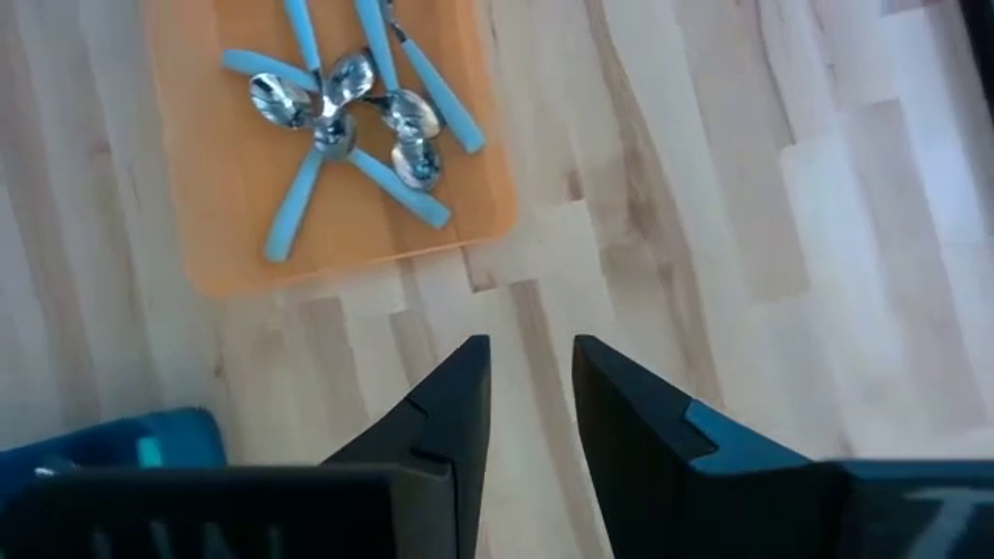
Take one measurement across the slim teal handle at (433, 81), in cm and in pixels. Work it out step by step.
Physical size ≈ 9.0 cm
Opposite edges: (406, 40), (479, 150)
Size in the image = √((479 − 406)² + (150 − 40)²) = 132 px
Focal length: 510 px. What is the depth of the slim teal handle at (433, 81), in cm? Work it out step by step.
Depth = focal length × physical size ÷ size in the image = 510 × 9.0 ÷ 132 = 34.8 cm
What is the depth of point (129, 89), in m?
0.349
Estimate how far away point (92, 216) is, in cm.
34.7
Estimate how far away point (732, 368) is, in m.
0.335
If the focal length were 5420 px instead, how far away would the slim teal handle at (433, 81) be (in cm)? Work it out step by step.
Depth = focal length × physical size ÷ size in the image = 5420 × 9.0 ÷ 132 = 369.5 cm
